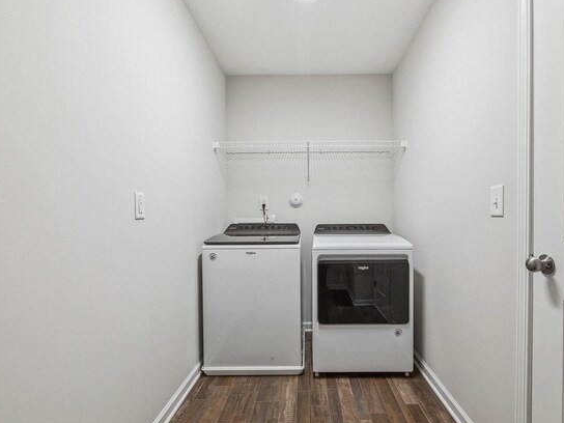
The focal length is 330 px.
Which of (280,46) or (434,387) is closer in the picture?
(434,387)

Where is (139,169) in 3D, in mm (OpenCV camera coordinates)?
(-598, -177, 1373)

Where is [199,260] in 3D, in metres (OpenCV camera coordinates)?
(-0.54, 0.32, 2.13)

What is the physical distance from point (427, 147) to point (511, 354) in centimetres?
122

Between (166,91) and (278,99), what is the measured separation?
1.36 metres

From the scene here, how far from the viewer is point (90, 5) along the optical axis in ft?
3.45

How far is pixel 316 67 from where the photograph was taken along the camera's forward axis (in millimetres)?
2668

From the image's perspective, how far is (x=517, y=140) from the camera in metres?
1.09

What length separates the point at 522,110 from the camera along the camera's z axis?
1.06 metres

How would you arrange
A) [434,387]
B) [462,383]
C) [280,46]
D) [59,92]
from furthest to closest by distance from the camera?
[280,46]
[434,387]
[462,383]
[59,92]

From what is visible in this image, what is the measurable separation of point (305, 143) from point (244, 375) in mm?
1821

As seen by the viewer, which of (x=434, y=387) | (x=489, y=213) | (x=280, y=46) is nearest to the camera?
(x=489, y=213)

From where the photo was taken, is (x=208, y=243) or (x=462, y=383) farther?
(x=208, y=243)

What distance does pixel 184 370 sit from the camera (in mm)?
1849

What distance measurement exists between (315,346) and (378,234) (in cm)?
99

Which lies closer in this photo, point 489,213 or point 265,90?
point 489,213

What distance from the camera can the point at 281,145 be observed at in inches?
110

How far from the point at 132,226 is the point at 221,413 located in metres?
1.10

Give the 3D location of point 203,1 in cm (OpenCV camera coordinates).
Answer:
(-44, -119, 184)

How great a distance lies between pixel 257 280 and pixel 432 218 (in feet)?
3.70

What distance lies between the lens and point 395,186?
2.73 m

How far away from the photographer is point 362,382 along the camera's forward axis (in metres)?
1.98

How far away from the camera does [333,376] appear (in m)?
2.05
